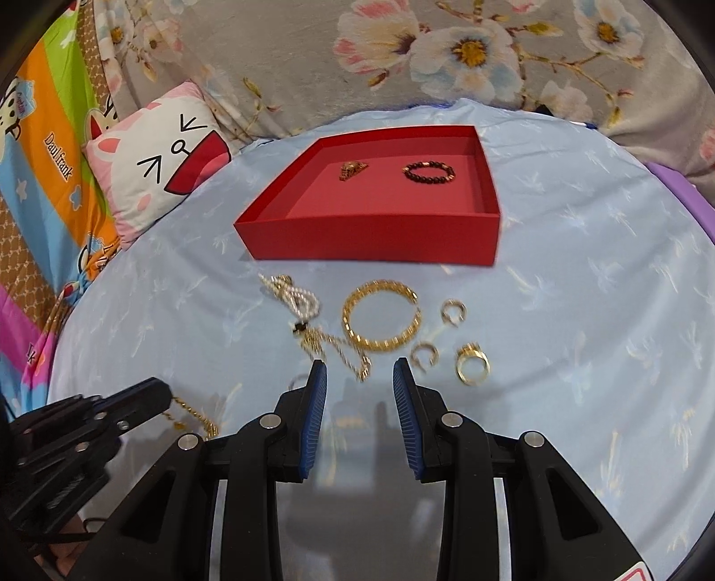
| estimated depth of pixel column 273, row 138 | 60.1 centimeters |
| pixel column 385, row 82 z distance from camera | 43.7 centimeters |
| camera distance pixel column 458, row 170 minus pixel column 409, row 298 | 11.1 centimeters |
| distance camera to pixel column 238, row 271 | 27.9 centimeters |
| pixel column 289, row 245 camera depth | 25.1 centimeters |
